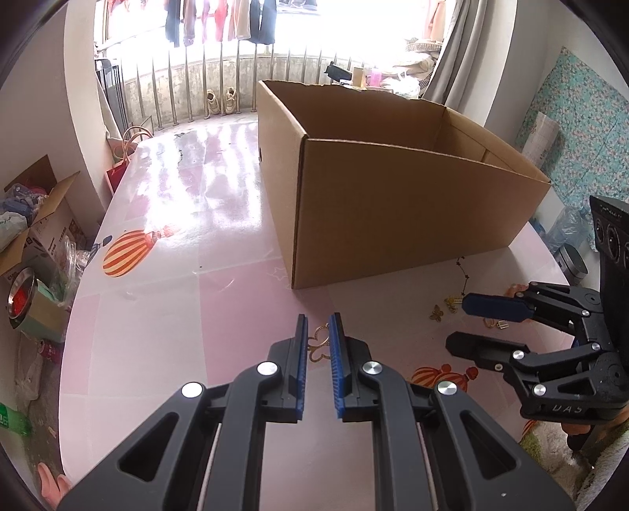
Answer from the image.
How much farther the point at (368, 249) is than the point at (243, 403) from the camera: 4.4 in.
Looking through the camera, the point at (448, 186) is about 5.5 in away.
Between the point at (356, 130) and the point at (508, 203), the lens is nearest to the point at (508, 203).
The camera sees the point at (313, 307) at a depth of 7.1 in.
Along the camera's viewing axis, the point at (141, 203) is 9.4 in out.
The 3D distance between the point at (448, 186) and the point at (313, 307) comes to 5.1 in.
